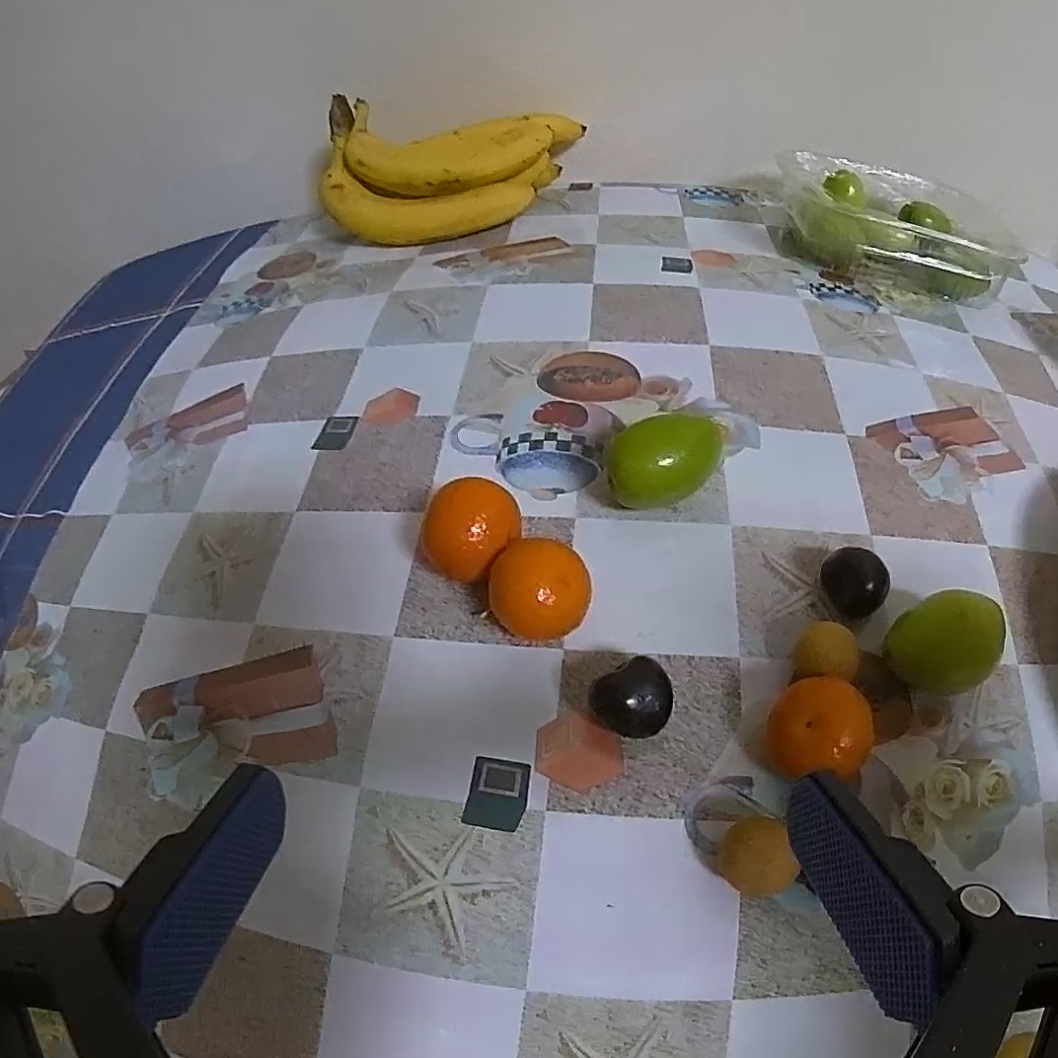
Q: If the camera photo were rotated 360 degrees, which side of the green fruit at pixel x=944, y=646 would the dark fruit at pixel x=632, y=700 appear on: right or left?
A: left
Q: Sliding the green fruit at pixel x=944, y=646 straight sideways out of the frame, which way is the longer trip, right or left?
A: left
